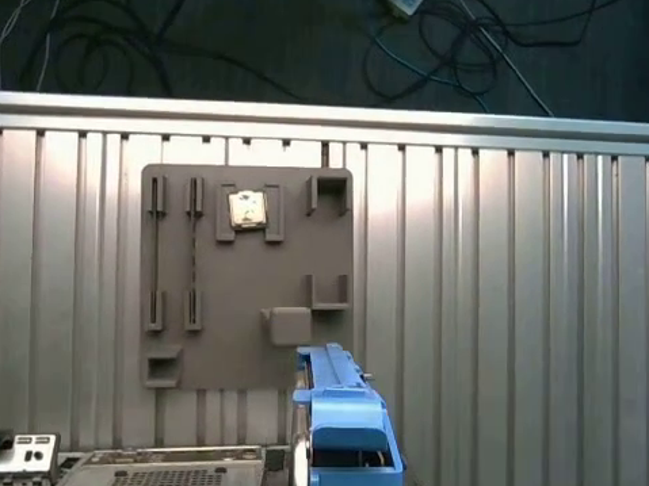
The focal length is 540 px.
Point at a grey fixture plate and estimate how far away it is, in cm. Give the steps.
Location: (248, 276)
Edge pixels: (245, 167), (245, 389)
Apparent size = 389 - 167 = 222 px
True size: about 21.8 cm
Distance = focal length * true size / apparent size = 540 * 21.8 / 222 = 53.0 cm
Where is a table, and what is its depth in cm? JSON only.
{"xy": [518, 276], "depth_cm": 56.7}
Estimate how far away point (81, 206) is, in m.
0.522
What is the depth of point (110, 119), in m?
0.528
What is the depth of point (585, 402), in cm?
56.9
